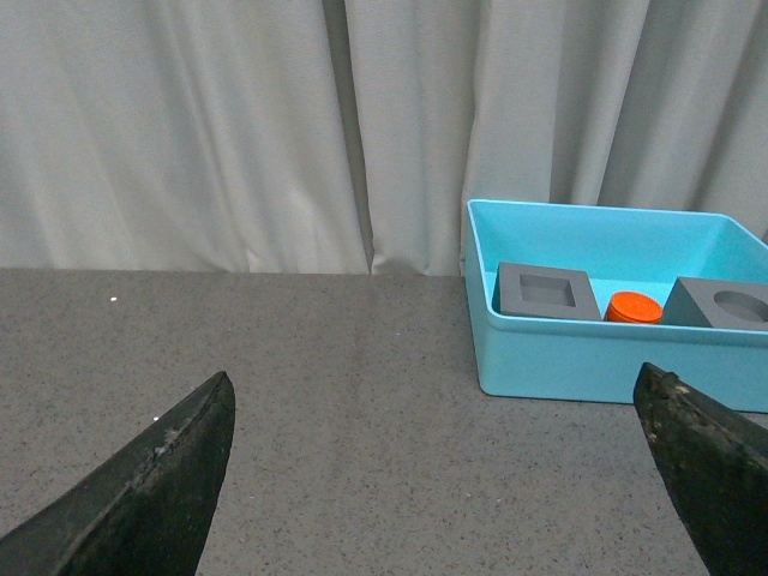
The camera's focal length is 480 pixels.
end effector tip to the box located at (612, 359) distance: 36.8 centimeters
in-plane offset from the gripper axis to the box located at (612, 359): 19.0 centimeters right and 18.9 centimeters down
